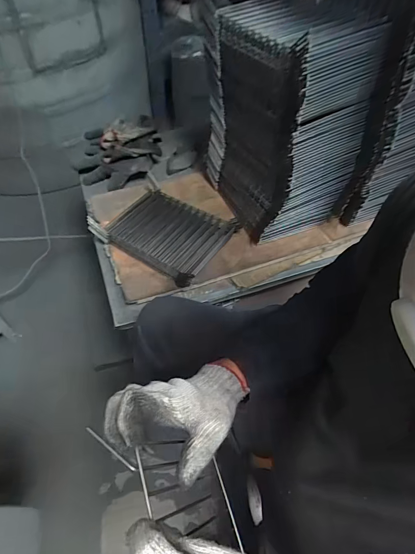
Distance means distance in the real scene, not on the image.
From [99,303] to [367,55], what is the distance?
1.056m

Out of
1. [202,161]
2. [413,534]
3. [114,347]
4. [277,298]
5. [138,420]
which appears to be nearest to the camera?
[413,534]

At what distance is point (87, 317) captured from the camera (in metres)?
1.258

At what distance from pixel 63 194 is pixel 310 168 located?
1.258 meters

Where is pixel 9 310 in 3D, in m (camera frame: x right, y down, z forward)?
(-0.685, 0.115, 1.140)

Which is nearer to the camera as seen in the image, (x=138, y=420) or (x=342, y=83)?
(x=138, y=420)

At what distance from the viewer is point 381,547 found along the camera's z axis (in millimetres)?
275

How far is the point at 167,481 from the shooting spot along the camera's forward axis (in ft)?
3.123

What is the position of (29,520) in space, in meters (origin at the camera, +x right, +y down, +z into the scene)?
(-0.199, 0.271, 0.356)

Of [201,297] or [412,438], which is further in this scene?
[201,297]

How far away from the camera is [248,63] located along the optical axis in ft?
2.176

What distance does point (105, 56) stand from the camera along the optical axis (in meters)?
1.493

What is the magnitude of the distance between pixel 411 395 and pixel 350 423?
3.03 inches

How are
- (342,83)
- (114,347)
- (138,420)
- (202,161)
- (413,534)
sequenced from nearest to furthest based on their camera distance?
1. (413,534)
2. (138,420)
3. (342,83)
4. (202,161)
5. (114,347)

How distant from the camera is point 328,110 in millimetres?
654

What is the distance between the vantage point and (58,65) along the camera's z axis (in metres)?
1.323

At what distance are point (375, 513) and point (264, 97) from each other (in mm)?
654

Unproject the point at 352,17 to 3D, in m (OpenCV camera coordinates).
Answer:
(0.249, -0.447, 0.638)

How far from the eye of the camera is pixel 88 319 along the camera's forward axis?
126.2 centimetres

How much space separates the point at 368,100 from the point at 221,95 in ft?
0.984

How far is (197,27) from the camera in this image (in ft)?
7.060

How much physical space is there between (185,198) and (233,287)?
0.287 metres

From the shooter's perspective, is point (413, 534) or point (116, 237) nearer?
point (413, 534)
